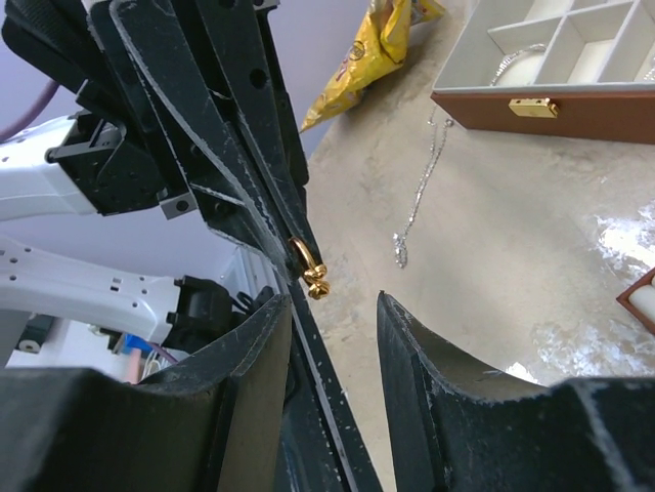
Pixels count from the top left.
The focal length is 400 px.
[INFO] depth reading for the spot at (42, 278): 396 mm
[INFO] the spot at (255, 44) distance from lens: 160 mm
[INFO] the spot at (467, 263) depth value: 351 mm
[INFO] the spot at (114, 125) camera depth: 249 mm
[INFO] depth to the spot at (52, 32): 202 mm
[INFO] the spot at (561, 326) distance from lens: 269 mm
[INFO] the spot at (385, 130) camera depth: 536 mm
